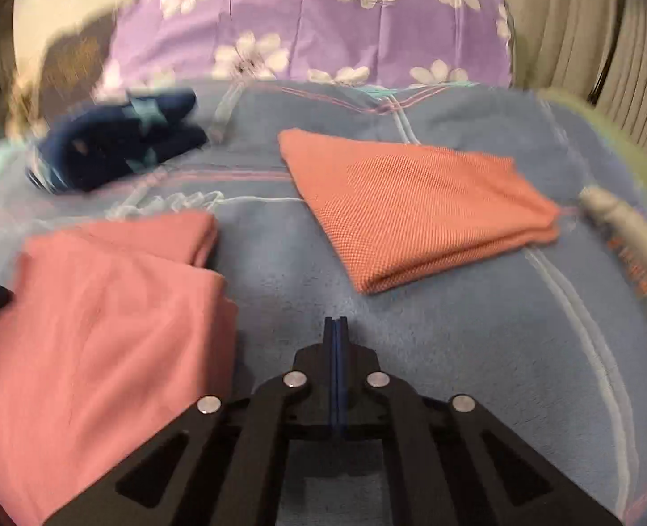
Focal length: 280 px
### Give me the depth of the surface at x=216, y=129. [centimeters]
I'd estimate 35.3 centimeters.

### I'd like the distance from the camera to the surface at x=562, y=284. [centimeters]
Estimated at 12.6 centimeters.

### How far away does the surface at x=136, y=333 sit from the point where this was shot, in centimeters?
I'd say 8.8 centimeters.

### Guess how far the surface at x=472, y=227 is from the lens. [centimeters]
The depth is 14.1 centimeters.

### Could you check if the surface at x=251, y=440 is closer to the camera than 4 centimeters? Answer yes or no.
No.

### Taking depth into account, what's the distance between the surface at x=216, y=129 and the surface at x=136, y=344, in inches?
About 14.3 inches, straight-line.

